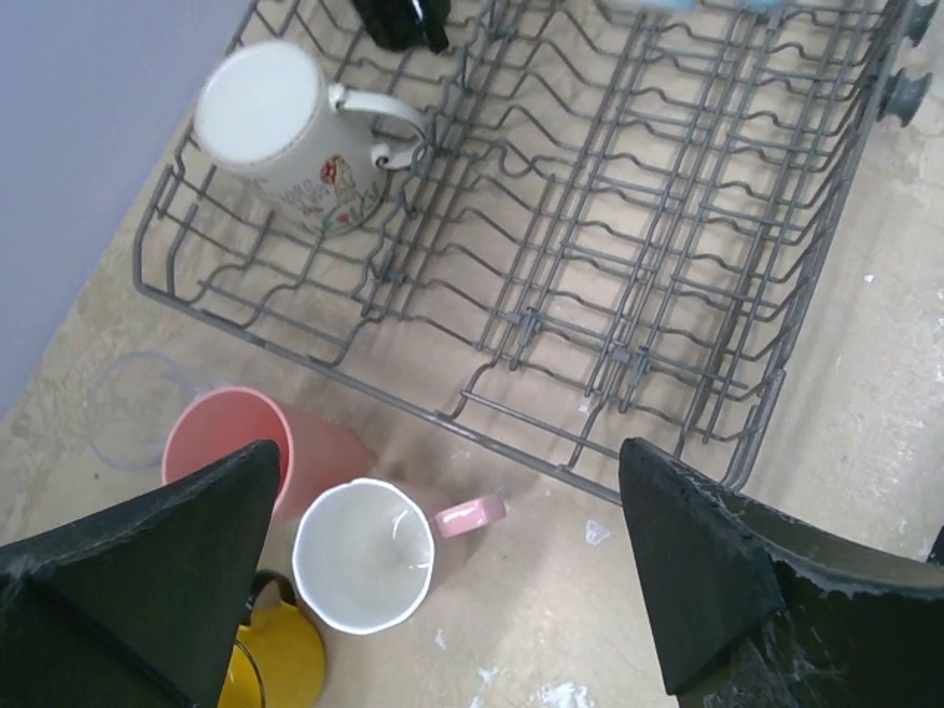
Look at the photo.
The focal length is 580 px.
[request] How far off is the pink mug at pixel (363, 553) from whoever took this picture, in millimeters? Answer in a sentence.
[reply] The depth of the pink mug at pixel (363, 553) is 390 mm.
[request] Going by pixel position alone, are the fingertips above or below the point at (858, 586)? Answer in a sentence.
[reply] The fingertips appear above the point at (858, 586) in the picture.
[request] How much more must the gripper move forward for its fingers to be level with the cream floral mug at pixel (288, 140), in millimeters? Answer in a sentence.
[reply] Only counting the approach direction, the cream floral mug at pixel (288, 140) is forward of the fingertip plane by 277 mm.
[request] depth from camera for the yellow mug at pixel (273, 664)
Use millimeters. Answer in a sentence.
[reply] The yellow mug at pixel (273, 664) sits 357 mm from the camera.
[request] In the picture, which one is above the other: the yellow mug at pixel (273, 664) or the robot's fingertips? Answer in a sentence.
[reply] In the picture, the robot's fingertips are above the yellow mug at pixel (273, 664).
